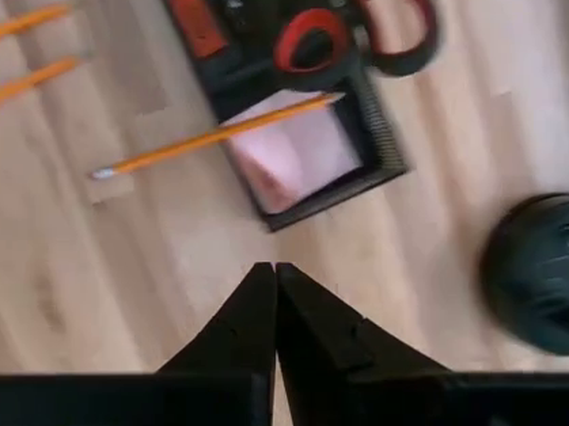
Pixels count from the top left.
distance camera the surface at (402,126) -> Seen from the camera, the surface at (402,126) lies at a depth of 13.5 inches.
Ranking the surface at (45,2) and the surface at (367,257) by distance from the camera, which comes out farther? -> As for the surface at (45,2) and the surface at (367,257), the farther away is the surface at (367,257).
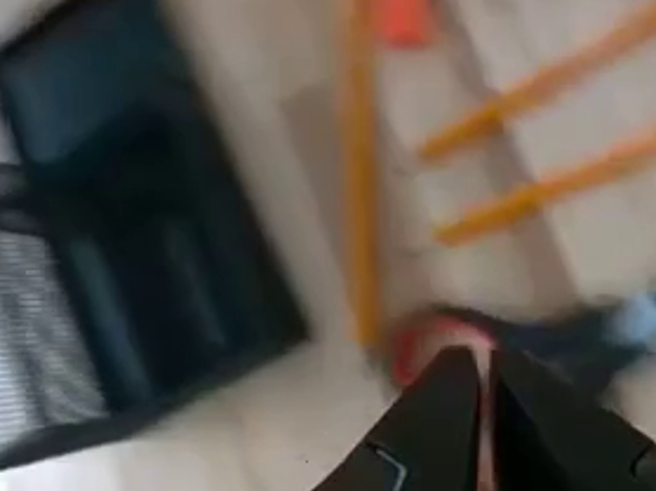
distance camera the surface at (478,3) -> Seen from the camera, the surface at (478,3) lies at a depth of 11.4 inches.
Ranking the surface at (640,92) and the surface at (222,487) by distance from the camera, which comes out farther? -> As for the surface at (640,92) and the surface at (222,487), the farther away is the surface at (222,487).
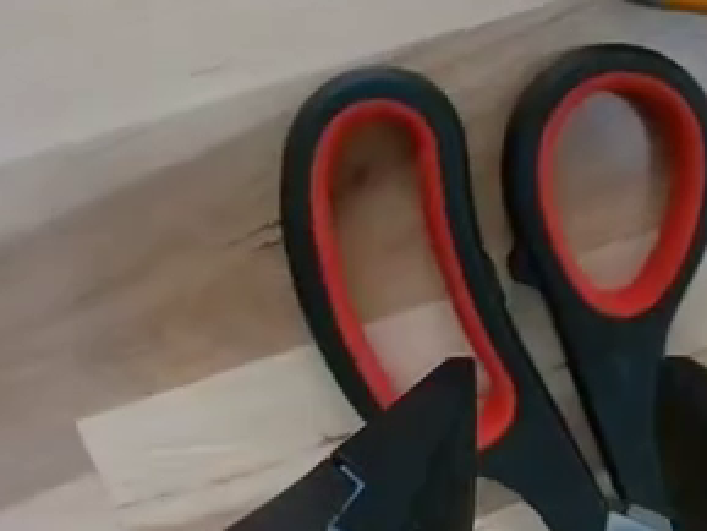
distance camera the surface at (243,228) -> Seen from the camera, the surface at (243,228) lies at a depth of 5.3 inches.
